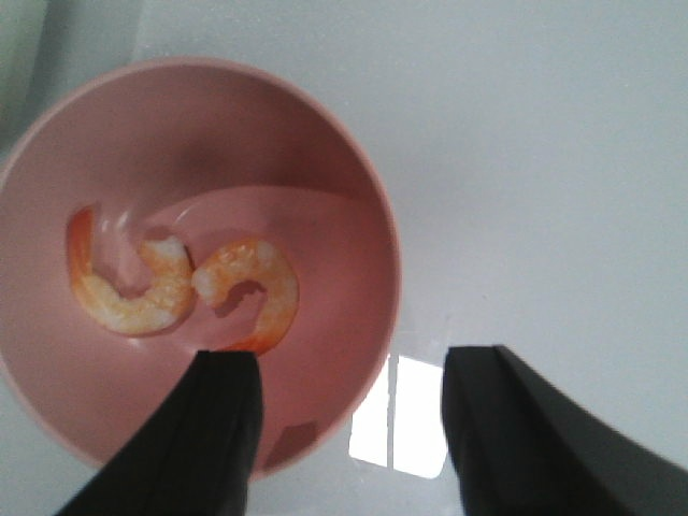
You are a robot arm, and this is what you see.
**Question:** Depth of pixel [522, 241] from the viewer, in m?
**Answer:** 0.231 m

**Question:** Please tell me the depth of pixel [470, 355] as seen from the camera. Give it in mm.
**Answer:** 113 mm

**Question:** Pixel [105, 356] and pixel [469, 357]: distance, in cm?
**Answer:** 14.9 cm

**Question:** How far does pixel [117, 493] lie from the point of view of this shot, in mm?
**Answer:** 77 mm

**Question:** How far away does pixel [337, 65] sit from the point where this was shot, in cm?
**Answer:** 22.4 cm

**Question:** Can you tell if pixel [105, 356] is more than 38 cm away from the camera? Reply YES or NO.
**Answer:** NO

